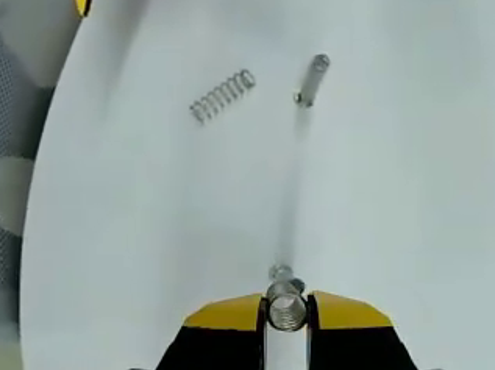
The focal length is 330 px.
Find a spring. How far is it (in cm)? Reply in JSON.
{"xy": [239, 83], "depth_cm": 25.0}
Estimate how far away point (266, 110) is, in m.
0.248
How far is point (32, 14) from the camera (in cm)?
22.6
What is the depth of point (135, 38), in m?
0.253
